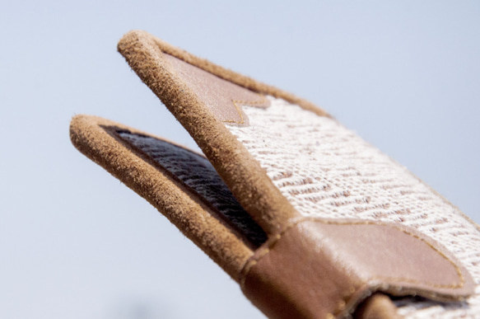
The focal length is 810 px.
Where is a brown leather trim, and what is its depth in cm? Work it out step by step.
Position in the image: (208, 127)
Opposite edges: (134, 31), (282, 224)
Size in pixels = √((282 - 134)² + (224 - 31)²) = 243 px
Real size ≈ 4.6 cm
Distance from the camera = focal length · real size / size in pixels = 810 · 4.6 / 243 = 15.3 cm
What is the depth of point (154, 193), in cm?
16.0
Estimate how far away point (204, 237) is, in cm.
14.9
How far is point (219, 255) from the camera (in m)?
0.146
